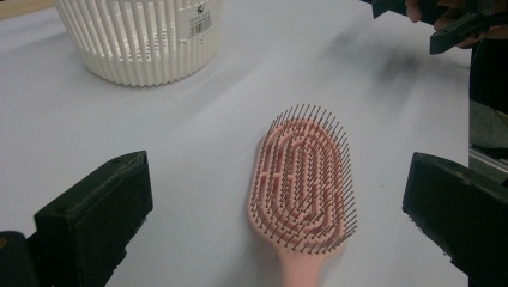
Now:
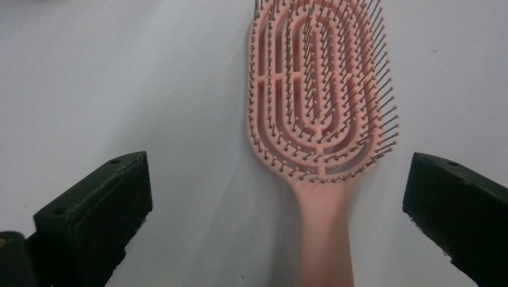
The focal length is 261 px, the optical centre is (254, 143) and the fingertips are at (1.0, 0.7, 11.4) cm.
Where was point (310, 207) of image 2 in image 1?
[290, 269]
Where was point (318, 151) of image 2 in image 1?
[299, 230]
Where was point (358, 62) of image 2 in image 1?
[332, 179]
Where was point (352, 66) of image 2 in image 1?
[328, 180]
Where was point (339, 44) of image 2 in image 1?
[320, 165]
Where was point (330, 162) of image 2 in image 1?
[308, 239]
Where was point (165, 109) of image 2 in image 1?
[186, 178]
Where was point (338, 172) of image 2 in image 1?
[313, 248]
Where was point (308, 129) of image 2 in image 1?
[293, 213]
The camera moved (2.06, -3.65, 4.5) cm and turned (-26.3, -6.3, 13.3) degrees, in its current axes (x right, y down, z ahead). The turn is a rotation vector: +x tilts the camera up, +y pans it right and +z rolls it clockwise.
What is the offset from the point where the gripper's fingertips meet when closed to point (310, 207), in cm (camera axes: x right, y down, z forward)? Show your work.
Same point in image 1: (290, 269)
Lens distortion: small
Without the rotation = (290, 269) rotated by (26.3, 6.3, -13.3) degrees = (328, 129)
Disparity in y = 129 - 207 = -78 px
Pixels from centre = 129 - 143 = -14 px
Depth = (focal length · move down - pixels from centre · move ahead) / disparity = (261 · (-3.65) - (-14) · 4.5) / (-78) = (-952.65 - (-63)) / (-78) = -889.65 / (-78) = 11.4 cm
Right of the camera = (x - centre x) · depth / focal length = (310 - 254) · 11.4 / 261 = 2.4 cm
Down from the camera = (y - centre y) · depth / focal length = (207 - 143) · 11.4 / 261 = 2.8 cm
Offset = (right, down, depth) - fingertips = (2.4, 2.8, 11.4) - (1.0, 0.7, 11.4) = (1.4, 2.1, 0.0) cm
Is that point where the fingertips would close? no
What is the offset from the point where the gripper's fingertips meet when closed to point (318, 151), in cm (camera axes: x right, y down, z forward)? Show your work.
Same point in image 1: (299, 230)
Lens distortion: small
Without the rotation = (299, 230) rotated by (26.3, 6.3, -13.3) degrees = (332, 93)
Disparity in y = 93 - 151 = -58 px
Pixels from centre = 93 - 143 = -50 px
Depth = (focal length · move down - pixels from centre · move ahead) / disparity = (261 · (-3.65) - (-50) · 4.5) / (-58) = (-952.65 - (-225)) / (-58) = -727.65 / (-58) = 12.5 cm
Right of the camera = (x - centre x) · depth / focal length = (318 - 254) · 12.5 / 261 = 3.1 cm
Down from the camera = (y - centre y) · depth / focal length = (151 - 143) · 12.5 / 261 = 0.4 cm
Offset = (right, down, depth) - fingertips = (3.1, 0.4, 12.5) - (1.0, 0.7, 11.4) = (2.1, -0.3, 1.1) cm
Is that point where the fingertips would close? maybe
